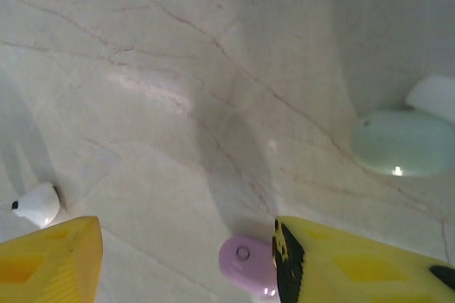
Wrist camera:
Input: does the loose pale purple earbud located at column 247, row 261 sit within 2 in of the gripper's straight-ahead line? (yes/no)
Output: yes
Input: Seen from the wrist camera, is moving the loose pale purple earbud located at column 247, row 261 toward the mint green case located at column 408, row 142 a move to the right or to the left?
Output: right
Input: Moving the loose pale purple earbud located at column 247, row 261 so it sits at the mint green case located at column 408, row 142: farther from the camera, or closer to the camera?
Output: closer
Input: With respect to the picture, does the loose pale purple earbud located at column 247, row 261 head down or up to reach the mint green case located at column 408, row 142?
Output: up
